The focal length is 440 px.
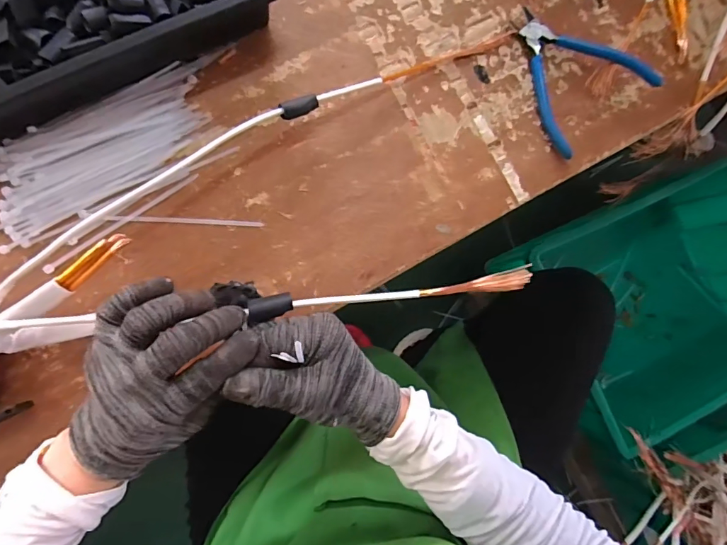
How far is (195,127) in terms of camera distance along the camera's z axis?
15.33 inches

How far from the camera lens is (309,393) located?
285 millimetres

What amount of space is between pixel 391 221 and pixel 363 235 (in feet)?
0.096

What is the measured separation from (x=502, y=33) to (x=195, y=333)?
0.403 m

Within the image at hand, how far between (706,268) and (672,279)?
0.072 meters

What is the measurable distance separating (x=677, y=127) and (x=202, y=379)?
0.508 meters

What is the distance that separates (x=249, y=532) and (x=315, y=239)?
0.285 meters

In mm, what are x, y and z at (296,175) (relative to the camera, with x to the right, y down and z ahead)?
(-63, -89, 399)

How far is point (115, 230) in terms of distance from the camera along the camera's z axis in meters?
0.370

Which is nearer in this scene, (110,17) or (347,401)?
(347,401)

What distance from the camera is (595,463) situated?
3.376 feet

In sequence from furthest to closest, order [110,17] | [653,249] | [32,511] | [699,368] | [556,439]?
1. [653,249]
2. [699,368]
3. [556,439]
4. [110,17]
5. [32,511]

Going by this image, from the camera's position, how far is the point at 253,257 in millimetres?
391

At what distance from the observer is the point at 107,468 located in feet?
0.943

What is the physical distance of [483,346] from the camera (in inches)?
27.65

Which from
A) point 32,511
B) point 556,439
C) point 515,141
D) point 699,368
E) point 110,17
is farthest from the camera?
point 699,368

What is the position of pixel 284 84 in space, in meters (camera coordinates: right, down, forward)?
(-0.075, -0.177, 0.405)

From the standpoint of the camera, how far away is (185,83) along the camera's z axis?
1.280ft

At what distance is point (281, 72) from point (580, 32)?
30.7cm

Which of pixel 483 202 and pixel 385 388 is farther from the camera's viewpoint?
pixel 483 202

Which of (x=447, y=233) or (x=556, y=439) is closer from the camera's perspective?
(x=447, y=233)

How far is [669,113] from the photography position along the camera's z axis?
1.462ft

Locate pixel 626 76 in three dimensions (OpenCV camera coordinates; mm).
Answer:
(265, -199, 442)
